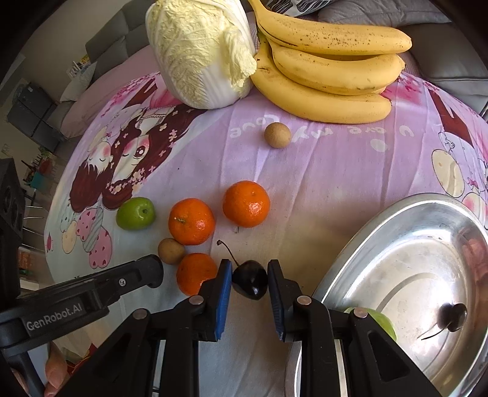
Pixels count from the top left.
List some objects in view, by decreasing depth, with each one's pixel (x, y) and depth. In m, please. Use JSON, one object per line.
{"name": "green lime", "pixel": [138, 213], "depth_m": 0.165}
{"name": "yellow banana bunch", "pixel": [299, 100], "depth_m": 0.157}
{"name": "brown longan fruit", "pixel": [277, 135], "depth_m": 0.156}
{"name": "brown longan fruit", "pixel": [170, 251], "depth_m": 0.148}
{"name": "yellow banana bunch", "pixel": [324, 82], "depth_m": 0.131}

